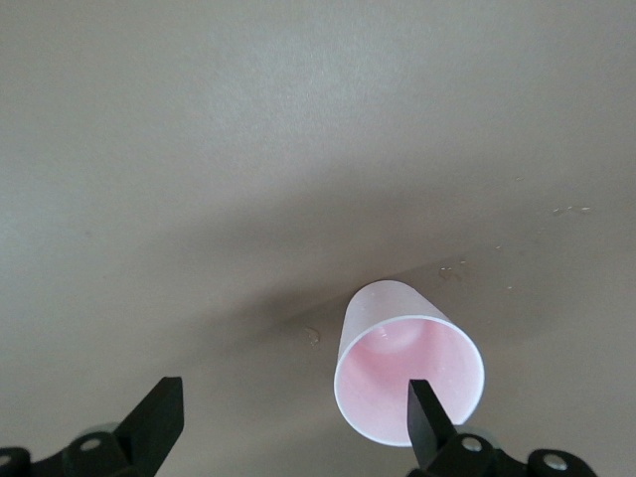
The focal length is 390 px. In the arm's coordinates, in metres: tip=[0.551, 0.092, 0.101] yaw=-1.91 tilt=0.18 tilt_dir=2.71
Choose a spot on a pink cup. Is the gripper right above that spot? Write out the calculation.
Pink cup: at (398, 340)
Going straight down, the gripper lands at: (308, 292)
Gap right in the picture ≈ 0.063 m
Gap up in the picture ≈ -0.035 m
Picture right, in the arm's axes = (cos(yaw), sin(yaw)) = (cos(-1.91), sin(-1.91)) = (-0.333, -0.943)
Picture up, in the arm's axes = (-sin(yaw), cos(yaw)) = (0.943, -0.333)
Move = gap right × picture right + gap up × picture up = 0.063 × (-0.333, -0.943) + (-0.035) × (0.943, -0.333) = (-0.054, -0.048) m
Target = tip + move = (0.551, 0.092) + (-0.054, -0.048) = (0.497, 0.044) m
Distance to move = √((-0.054)² + (-0.048)²) = 0.072 m
Lined up (within 0.02 m)? 0.072 ≥ 0.02, so no
